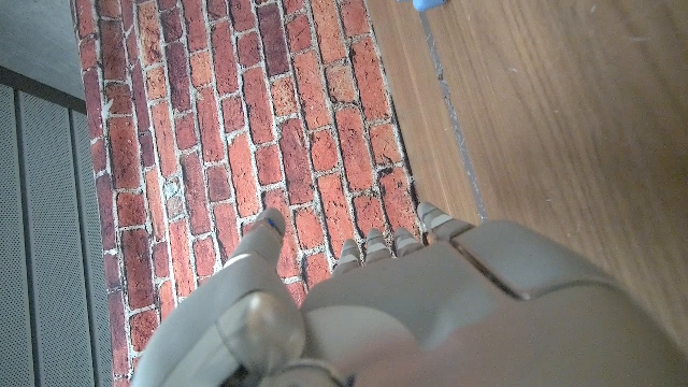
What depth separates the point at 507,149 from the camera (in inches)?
7.42

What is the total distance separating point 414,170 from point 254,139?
38.1 centimetres

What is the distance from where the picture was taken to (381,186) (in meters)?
0.534

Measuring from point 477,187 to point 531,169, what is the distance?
3.33 inches

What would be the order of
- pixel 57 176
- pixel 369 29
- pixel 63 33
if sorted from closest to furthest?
pixel 369 29, pixel 63 33, pixel 57 176

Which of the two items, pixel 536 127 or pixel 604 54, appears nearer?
pixel 604 54

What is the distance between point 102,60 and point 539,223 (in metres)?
1.025

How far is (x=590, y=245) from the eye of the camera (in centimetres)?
13.7

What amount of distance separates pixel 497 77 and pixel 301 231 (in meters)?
0.446

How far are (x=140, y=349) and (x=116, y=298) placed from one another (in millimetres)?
133

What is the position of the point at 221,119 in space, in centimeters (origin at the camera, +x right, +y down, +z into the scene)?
(-29.3, -18.4, 60.0)

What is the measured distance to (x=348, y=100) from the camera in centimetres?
55.7

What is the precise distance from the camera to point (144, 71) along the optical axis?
655 millimetres

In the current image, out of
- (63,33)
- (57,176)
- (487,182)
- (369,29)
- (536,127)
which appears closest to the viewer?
(536,127)

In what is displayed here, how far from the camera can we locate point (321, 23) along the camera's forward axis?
1.910 ft

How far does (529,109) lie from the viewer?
156 millimetres

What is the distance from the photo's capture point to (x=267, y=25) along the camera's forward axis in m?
0.603

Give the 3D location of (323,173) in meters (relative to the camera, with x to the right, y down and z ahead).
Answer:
(-0.037, -0.055, 0.551)

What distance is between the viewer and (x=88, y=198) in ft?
4.019

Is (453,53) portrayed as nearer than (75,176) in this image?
Yes

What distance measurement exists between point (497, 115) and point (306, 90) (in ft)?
1.530

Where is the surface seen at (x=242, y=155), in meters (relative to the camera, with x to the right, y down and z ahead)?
(-0.235, -0.100, 0.582)
